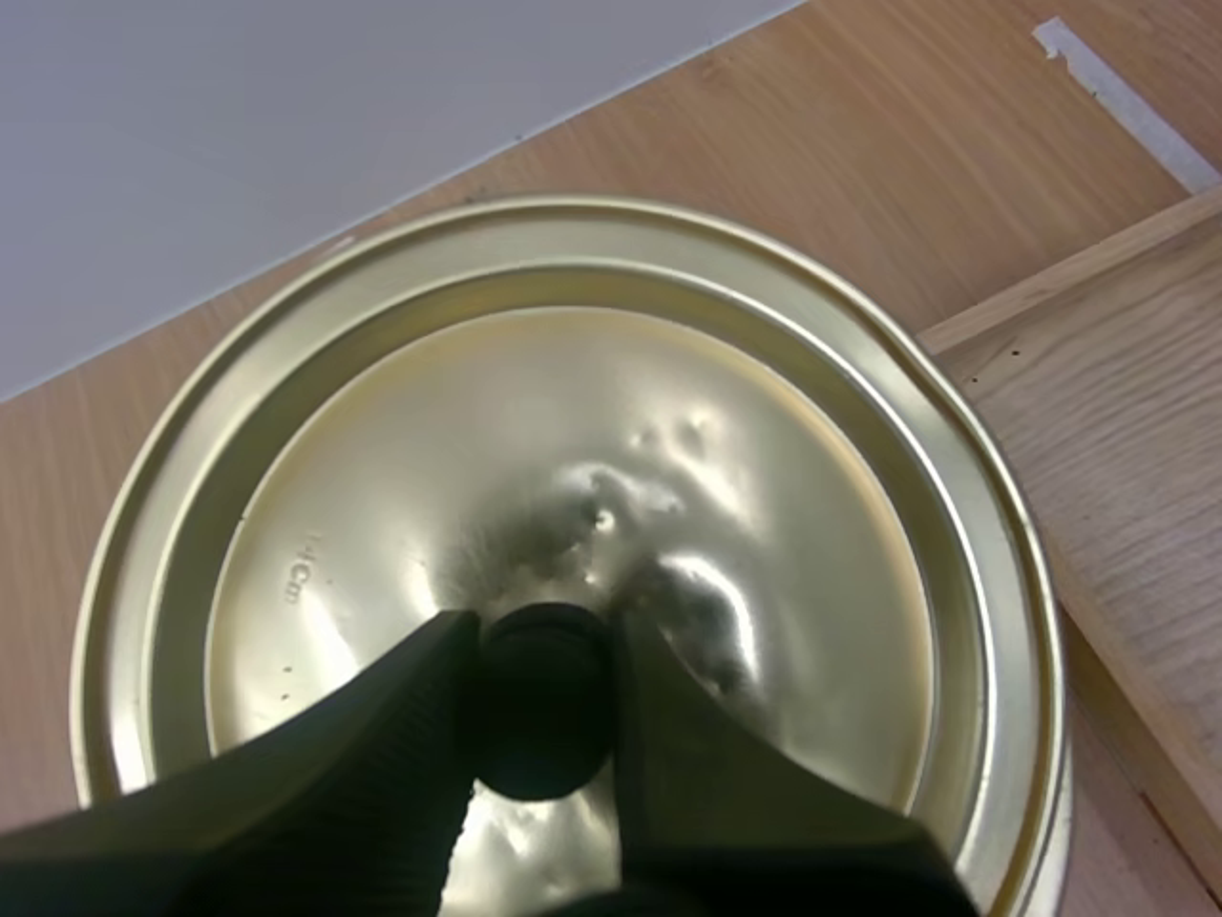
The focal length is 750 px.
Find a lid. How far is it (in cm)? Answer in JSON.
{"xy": [604, 405], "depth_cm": 14.4}
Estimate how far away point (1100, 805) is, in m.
0.191
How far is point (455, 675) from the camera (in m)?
0.108
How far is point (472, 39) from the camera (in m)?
0.266
